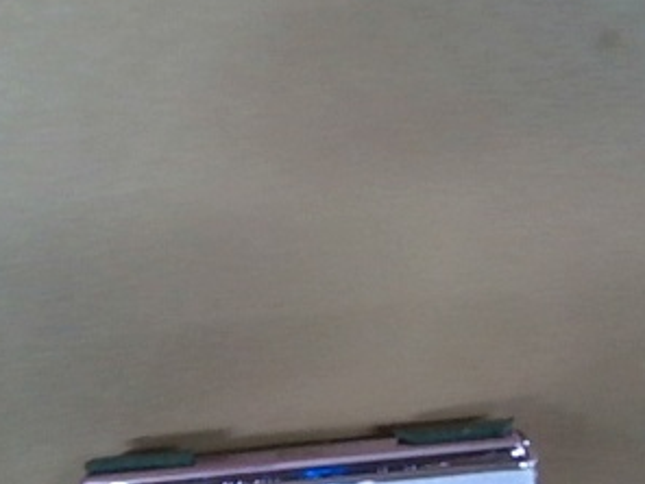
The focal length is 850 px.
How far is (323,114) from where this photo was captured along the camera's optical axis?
0.132 metres

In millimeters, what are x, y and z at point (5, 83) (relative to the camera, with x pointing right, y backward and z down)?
(-47, -131, -23)

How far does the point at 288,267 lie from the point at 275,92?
0.027 meters

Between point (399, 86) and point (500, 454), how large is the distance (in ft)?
0.198

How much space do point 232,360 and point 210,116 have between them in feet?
0.129

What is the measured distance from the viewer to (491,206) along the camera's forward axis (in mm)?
135

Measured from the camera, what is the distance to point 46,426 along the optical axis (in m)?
0.141

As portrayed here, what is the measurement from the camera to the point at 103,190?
13.4 centimetres

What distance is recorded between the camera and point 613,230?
0.135 metres

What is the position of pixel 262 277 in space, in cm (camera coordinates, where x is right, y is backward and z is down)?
(-0.9, -13.7, 0.6)

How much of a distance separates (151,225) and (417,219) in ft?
0.138

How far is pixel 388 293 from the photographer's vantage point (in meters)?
0.137

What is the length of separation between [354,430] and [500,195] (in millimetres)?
46

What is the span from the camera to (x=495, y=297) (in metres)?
0.137

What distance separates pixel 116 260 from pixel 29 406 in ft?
0.095

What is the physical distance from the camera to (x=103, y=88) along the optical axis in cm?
13.2

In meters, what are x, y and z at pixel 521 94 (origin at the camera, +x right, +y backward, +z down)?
(0.031, -0.132, -0.023)

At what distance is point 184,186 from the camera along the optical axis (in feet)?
0.440
